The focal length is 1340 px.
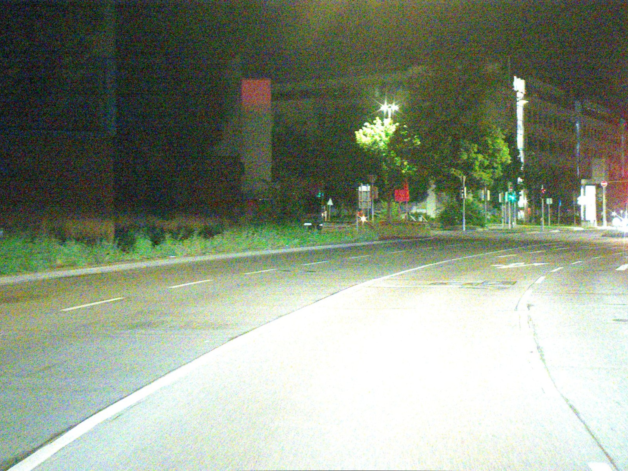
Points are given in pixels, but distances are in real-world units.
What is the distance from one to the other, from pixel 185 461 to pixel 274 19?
53.0m

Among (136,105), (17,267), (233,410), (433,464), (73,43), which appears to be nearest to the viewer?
(433,464)

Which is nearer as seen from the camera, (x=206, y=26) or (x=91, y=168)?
(x=91, y=168)

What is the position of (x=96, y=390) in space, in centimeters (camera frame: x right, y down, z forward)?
(-182, 129, 1128)

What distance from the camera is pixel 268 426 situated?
963 centimetres

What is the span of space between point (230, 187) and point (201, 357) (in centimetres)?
5673

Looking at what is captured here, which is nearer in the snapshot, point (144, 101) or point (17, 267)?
point (17, 267)

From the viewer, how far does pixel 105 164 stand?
161ft

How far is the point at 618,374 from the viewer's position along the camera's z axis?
1292 centimetres

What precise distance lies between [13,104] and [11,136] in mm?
7605

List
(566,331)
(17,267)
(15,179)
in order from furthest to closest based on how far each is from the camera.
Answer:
(15,179) → (17,267) → (566,331)

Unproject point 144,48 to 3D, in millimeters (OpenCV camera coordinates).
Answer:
(-7120, -7764, 56454)

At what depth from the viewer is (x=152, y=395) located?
36.3 feet

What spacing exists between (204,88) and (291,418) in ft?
158

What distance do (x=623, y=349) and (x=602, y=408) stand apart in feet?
16.2

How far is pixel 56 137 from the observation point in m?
48.0

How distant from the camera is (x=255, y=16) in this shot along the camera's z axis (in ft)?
196

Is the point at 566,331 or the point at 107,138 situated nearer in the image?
the point at 566,331

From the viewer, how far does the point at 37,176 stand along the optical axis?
47578mm

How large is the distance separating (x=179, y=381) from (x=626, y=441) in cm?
451

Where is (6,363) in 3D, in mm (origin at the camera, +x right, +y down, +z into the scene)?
(-3019, 1246, 13248)

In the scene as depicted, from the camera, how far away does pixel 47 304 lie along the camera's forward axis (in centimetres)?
2104

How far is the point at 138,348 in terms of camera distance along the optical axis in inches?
583
